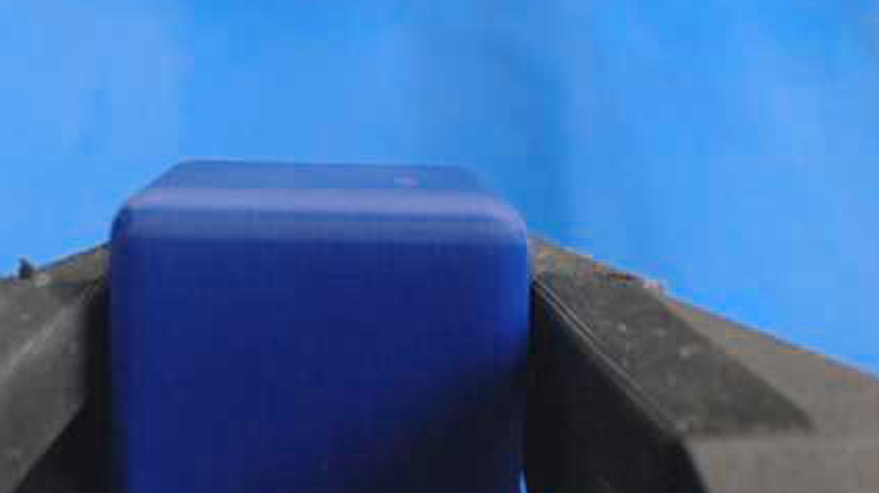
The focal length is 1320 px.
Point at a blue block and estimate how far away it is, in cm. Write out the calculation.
Pixel: (318, 369)
Endpoints: (109, 368), (524, 373)
Apparent size = √((524 − 109)² + (373 − 368)²) = 415 px
Real size ≈ 4.2 cm
Distance from the camera = focal length × real size / apparent size = 1320 × 4.2 / 415 = 13.4 cm
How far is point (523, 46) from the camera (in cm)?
58.5
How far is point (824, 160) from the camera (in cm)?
54.6
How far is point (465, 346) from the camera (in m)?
0.133
